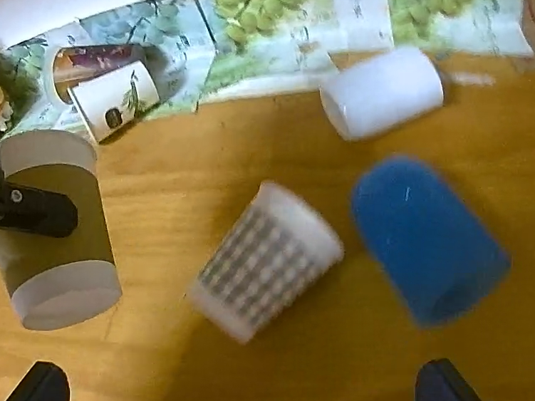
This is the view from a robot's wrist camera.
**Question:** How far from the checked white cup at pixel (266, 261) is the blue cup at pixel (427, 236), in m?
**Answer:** 0.096

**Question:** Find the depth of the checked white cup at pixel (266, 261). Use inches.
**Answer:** 10.2

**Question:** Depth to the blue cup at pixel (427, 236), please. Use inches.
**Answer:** 9.5

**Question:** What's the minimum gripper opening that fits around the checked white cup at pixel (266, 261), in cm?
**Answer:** 5.8

